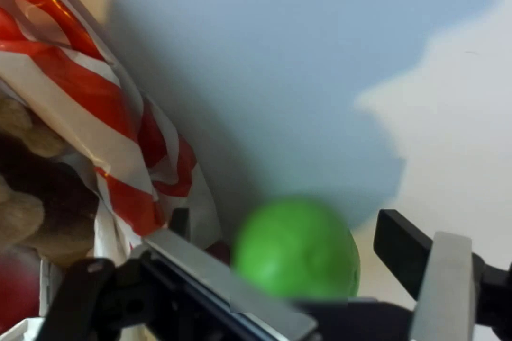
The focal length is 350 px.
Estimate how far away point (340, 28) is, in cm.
19.3
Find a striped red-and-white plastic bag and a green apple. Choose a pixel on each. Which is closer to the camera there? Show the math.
Striped red-and-white plastic bag: at (74, 85), depth ≈ 16.0 cm
Green apple: at (298, 251), depth ≈ 18.5 cm
Compare the depths: 16.0 < 18.5
Answer: striped red-and-white plastic bag
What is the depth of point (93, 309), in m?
0.08
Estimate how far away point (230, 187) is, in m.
0.24
